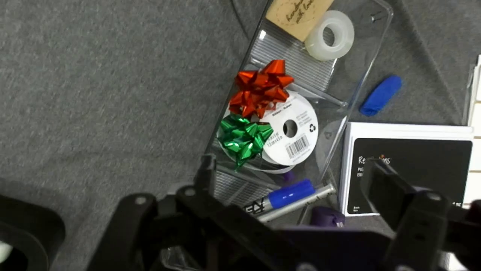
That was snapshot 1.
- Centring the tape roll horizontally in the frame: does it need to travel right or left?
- Left.
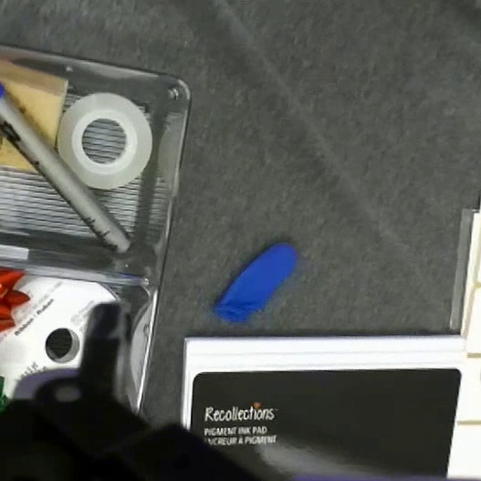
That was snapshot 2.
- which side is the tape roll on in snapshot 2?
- Left.
